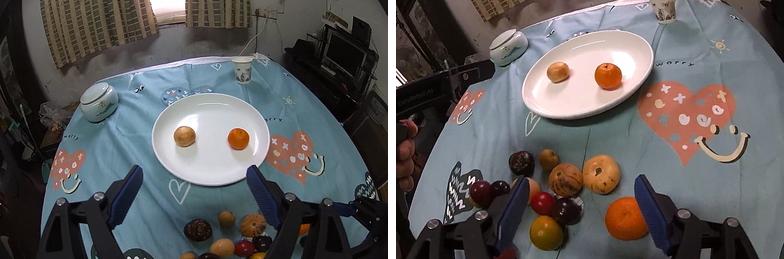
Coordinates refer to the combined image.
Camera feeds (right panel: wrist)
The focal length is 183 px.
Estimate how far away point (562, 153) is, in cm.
25.8
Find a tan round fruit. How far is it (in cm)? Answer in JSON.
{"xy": [558, 71], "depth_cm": 33.5}
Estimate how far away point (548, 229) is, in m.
0.173
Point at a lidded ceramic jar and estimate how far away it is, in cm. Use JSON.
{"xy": [508, 46], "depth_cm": 48.6}
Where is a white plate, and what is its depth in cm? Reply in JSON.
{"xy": [633, 89], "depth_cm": 23.7}
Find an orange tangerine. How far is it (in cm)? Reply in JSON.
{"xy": [608, 76], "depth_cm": 27.1}
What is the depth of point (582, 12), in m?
0.573
